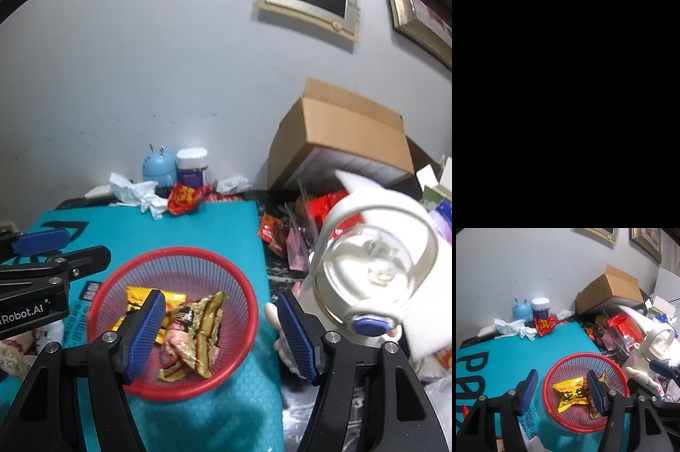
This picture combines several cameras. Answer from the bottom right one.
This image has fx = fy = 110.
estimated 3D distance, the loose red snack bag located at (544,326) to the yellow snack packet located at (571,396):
264 mm
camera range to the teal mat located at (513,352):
311 mm
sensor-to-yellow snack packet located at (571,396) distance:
187 mm
